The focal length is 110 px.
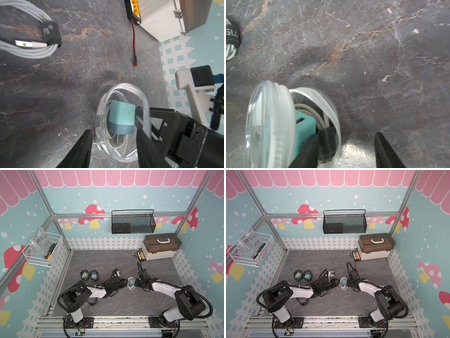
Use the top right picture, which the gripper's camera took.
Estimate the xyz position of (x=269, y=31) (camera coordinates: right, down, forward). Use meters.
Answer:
(-0.085, -0.061, 0.144)

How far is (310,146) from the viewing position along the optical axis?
7.9 centimetres

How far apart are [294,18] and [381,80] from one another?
11.9 cm

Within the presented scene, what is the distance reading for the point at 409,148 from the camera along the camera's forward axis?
101mm

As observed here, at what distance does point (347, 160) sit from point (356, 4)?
0.149 meters

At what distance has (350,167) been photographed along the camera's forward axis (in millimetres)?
119

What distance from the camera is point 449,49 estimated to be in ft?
0.287

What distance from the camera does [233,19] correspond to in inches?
6.35

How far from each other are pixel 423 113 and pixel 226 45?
0.231 m

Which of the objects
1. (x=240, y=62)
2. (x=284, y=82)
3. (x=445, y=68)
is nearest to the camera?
(x=445, y=68)

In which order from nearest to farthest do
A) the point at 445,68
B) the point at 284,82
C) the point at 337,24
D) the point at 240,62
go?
the point at 445,68, the point at 337,24, the point at 284,82, the point at 240,62

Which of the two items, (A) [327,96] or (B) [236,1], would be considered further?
(B) [236,1]

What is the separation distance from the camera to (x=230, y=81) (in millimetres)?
168

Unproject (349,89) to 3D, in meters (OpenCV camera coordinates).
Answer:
(0.013, 0.005, 0.116)

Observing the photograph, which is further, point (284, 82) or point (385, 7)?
point (284, 82)

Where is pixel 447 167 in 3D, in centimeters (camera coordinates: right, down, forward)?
(9.4, 6.6, 9.3)

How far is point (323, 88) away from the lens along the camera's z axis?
4.92 inches

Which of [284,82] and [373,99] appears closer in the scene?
[373,99]

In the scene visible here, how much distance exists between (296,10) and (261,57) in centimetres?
7.0

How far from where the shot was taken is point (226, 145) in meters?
0.175

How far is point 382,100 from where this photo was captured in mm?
106

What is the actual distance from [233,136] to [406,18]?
0.254 m
